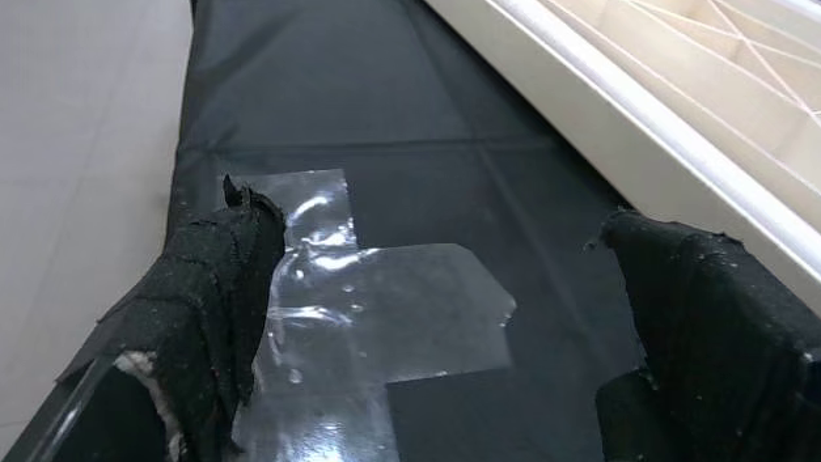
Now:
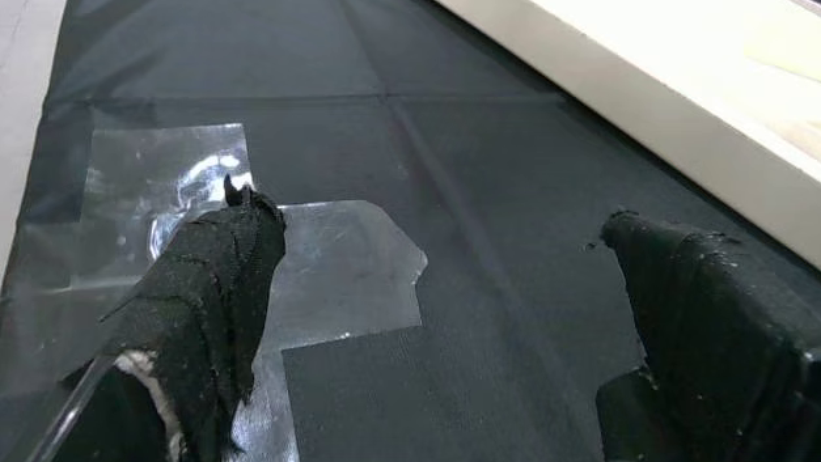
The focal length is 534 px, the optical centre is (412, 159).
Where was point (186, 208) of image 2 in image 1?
[298, 249]
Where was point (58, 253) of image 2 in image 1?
hidden
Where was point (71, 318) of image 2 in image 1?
hidden
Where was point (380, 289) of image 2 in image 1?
[472, 330]
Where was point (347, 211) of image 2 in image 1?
[439, 254]
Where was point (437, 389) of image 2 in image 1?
[528, 429]
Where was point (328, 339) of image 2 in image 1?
[426, 376]
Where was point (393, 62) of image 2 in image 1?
[477, 106]
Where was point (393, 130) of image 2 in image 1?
[479, 174]
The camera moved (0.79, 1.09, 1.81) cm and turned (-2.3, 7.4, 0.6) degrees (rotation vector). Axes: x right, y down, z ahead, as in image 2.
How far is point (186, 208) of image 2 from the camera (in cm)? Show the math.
In image 1: (298, 249)
Lens distortion: small
Corrected for the turn = (298, 249) rotated by (2.3, -7.4, -0.6) degrees = (225, 232)
Shift in x = 225 - 186 = 39 px
Pixels from centre = 225 - 412 = -187 px
Depth = (focal length × move right - pixels from centre × move ahead) / shift = (534 × 0.79 - (-187) × 1.81) / 39 = (421.86 - (-338.47)) / 39 = 760.33 / 39 = 19.5 cm
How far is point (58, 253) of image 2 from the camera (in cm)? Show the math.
In image 1: hidden, so can't triangulate
Depth ≈ 16.7 cm
